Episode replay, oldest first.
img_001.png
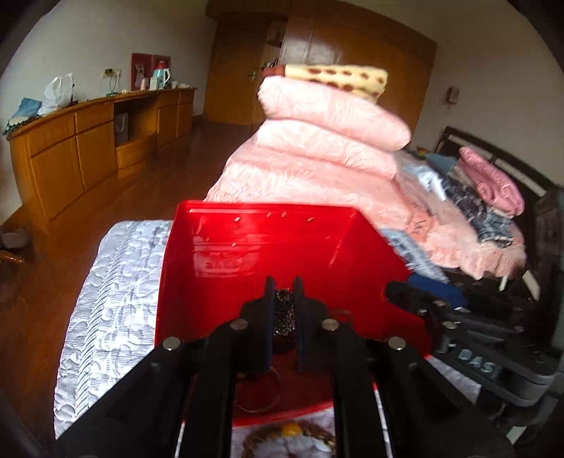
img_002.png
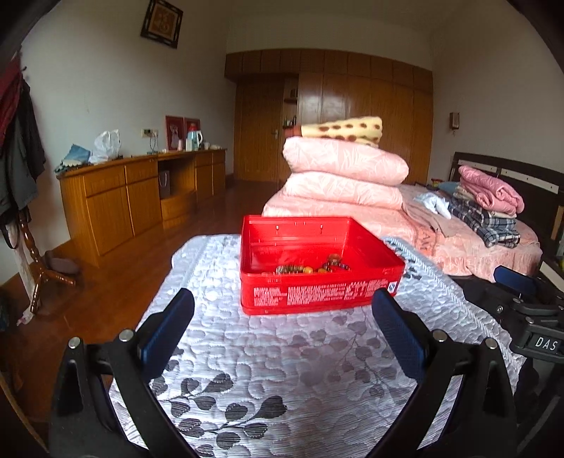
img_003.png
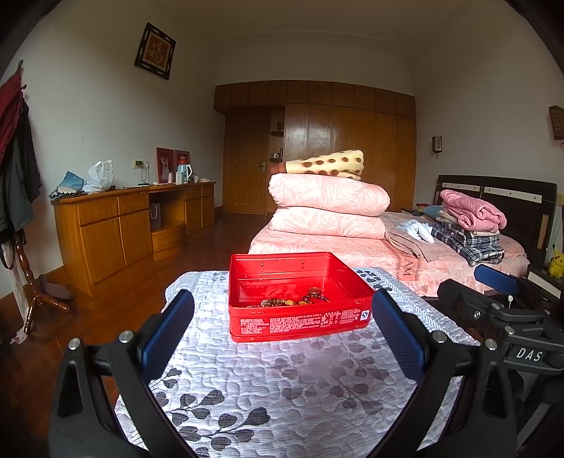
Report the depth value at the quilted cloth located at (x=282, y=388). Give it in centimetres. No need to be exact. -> 22
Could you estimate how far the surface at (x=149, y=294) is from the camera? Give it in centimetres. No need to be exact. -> 123
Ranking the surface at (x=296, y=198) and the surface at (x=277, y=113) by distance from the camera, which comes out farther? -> surface at (x=277, y=113)
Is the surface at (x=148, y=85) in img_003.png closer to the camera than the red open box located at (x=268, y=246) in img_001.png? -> no
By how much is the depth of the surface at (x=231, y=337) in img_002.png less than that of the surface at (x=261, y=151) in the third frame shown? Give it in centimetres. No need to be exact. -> 367
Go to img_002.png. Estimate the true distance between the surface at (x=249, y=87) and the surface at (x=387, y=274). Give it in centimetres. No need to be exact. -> 436
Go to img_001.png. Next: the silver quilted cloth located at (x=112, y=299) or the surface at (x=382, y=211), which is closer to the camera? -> silver quilted cloth located at (x=112, y=299)
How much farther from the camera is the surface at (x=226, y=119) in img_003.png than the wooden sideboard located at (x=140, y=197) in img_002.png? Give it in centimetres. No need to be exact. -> 247
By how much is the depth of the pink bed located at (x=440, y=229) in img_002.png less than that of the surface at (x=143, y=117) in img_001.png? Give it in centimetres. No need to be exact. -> 72
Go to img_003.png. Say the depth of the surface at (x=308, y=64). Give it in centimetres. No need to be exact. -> 300
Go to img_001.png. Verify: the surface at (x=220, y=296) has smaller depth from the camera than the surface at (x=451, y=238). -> yes
